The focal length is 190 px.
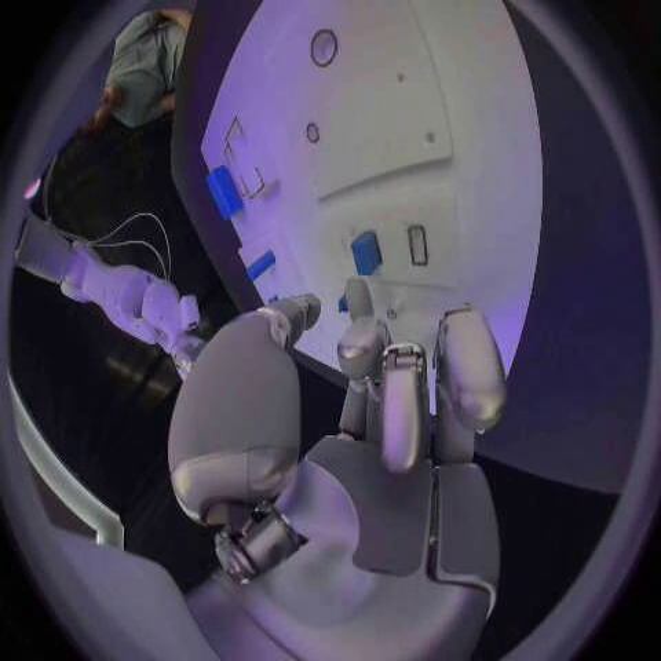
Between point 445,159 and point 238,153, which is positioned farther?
point 238,153

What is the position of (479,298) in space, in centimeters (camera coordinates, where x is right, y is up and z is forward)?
(10.5, 1.8, 10.9)

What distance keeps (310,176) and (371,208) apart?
5.8 cm

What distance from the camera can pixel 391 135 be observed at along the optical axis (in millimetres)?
83

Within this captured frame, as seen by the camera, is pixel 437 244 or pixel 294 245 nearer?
pixel 437 244

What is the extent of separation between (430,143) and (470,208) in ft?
0.12

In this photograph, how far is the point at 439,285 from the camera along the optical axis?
119mm

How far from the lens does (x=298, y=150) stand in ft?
0.41

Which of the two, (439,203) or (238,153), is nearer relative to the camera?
(439,203)

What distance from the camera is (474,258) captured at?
0.10 metres

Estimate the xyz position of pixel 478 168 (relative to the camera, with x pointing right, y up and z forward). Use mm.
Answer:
(79, 70, 68)

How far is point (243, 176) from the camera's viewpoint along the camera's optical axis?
0.17 m

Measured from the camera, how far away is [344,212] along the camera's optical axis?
0.459 ft

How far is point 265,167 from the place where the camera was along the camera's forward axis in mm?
149

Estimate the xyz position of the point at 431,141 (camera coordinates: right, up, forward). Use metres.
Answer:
(0.052, 0.081, 0.072)

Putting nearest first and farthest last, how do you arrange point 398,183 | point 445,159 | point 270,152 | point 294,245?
point 445,159 → point 398,183 → point 270,152 → point 294,245

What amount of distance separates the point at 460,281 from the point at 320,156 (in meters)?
0.13

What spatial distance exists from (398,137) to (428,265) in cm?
7.0

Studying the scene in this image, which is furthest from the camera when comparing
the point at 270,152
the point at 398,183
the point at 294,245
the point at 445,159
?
the point at 294,245

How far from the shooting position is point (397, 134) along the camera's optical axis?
80 mm

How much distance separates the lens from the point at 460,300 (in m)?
0.12

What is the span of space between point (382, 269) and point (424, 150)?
8.0cm

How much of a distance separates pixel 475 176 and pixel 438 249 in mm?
45
